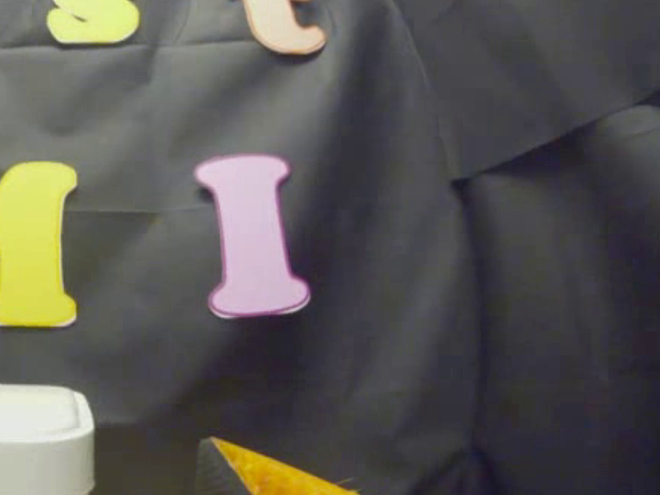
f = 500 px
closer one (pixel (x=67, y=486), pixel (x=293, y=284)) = pixel (x=67, y=486)
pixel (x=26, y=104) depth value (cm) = 71
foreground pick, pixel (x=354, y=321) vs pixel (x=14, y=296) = pixel (x=14, y=296)
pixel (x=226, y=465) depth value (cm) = 14
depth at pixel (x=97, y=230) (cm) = 71
